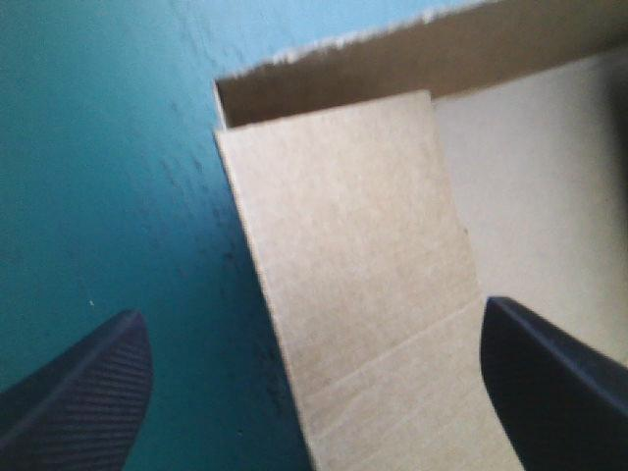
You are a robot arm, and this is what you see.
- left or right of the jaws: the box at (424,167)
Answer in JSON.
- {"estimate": "right"}
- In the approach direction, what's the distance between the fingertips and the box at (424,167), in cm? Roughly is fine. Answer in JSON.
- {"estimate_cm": 8}
